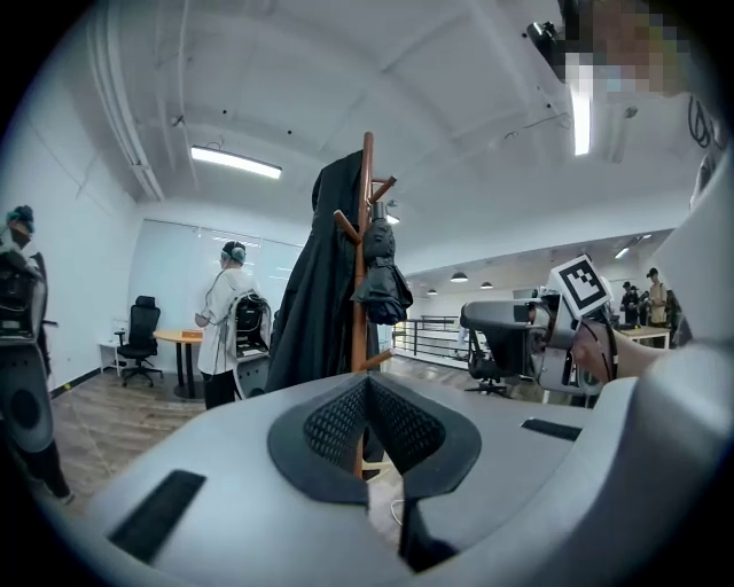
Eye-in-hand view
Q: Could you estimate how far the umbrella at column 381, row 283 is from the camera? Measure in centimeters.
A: Maybe 31.4 cm.
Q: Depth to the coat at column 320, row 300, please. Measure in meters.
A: Around 0.421 m.
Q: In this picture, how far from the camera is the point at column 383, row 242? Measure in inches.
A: That's 14.2 in.
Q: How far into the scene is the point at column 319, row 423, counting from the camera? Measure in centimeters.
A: The camera is 6.5 cm from the point at column 319, row 423.
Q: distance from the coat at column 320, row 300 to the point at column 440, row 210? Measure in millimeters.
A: approx 4382 mm
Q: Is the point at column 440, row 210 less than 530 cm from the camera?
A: yes
